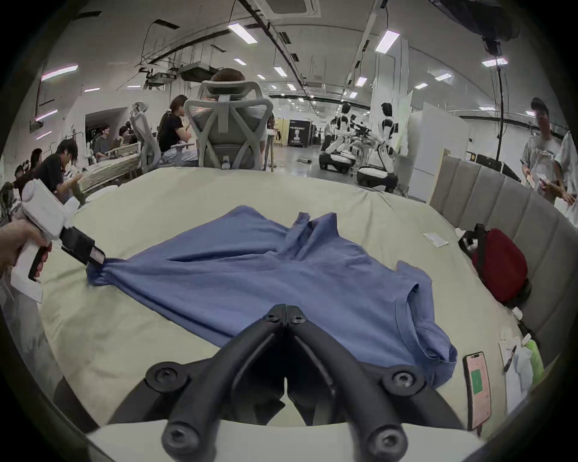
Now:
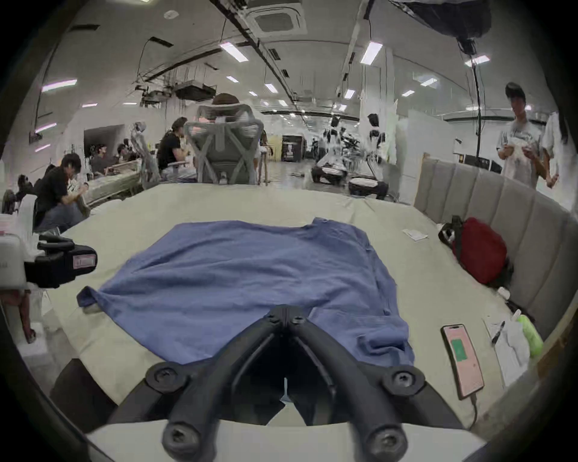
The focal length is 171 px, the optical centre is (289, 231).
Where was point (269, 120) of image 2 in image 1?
[276, 104]
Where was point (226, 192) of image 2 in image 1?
[230, 177]
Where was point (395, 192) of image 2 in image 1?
[404, 185]
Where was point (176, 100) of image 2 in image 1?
[181, 82]
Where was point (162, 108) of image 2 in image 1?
[166, 90]
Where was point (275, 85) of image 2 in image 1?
[285, 68]
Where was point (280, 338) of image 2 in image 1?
on the gripper
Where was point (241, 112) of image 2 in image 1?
[248, 91]
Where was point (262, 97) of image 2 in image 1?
[270, 80]
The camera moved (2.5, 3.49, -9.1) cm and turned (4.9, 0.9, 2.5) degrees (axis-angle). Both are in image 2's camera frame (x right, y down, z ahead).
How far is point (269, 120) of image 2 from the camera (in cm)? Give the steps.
Match in image 1: (276, 104)
Lens distortion: too large to triangulate
Depth ≈ 633.9 cm
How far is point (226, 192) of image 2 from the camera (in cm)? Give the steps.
Match in image 1: (230, 177)
Lens distortion: small
With the camera's turn undone = (230, 177) rotated by (-4.9, -0.9, -2.5) degrees = (226, 195)
Disparity in y = 195 - 192 = 3 px, too small to triangulate
Depth ≈ 93.0 cm
